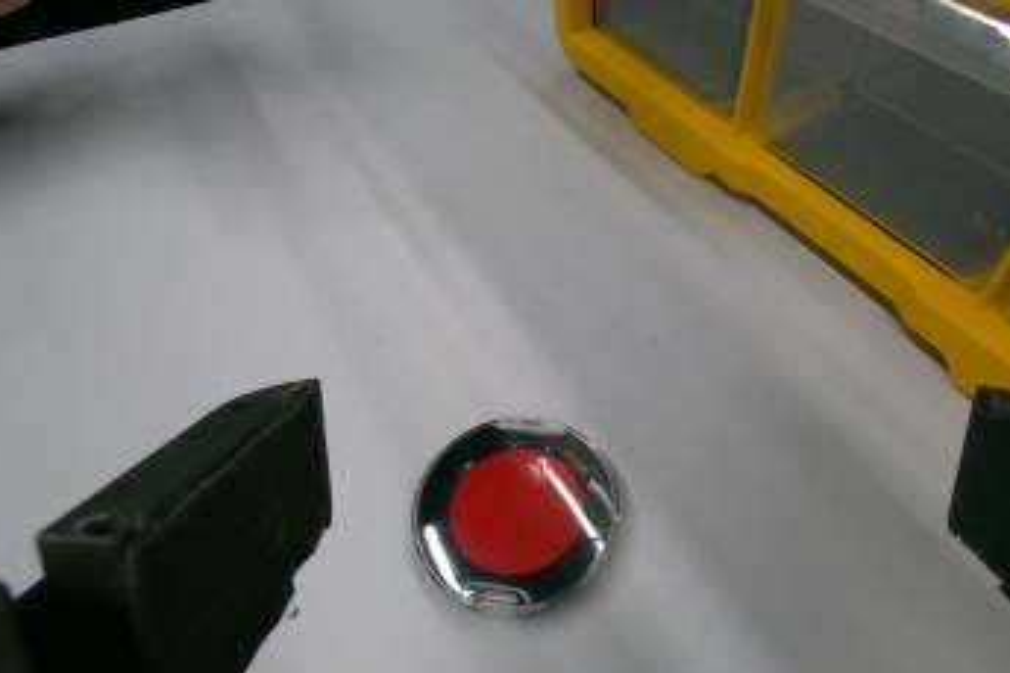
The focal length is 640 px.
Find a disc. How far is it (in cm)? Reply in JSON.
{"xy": [521, 512], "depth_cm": 19.1}
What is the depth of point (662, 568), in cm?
18.6
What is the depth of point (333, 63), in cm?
38.0
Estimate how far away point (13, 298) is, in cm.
26.6
